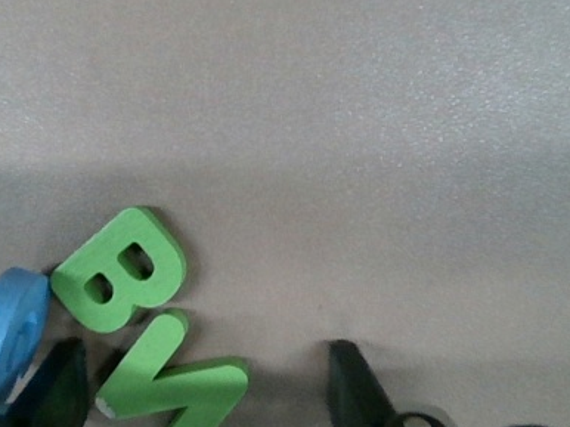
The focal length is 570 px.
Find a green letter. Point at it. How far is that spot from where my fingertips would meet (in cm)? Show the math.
Where the fingertips would meet: at (208, 361), depth ≈ 16.4 cm
Green letter: at (99, 282), depth ≈ 14.9 cm
Forward = object depth − fingertip depth = 14.9 − 16.4 = -1.5 cm
Right of the fingertips ≈ -2.7 cm
Down from the fingertips ≈ -2.6 cm
Distance = √(forward² + right² + down²) = √((-1.5)² + (-2.7)² + (-2.6)²) = 4.0 cm
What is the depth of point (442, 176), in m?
0.15
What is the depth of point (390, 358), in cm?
14.9
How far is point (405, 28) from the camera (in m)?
0.15
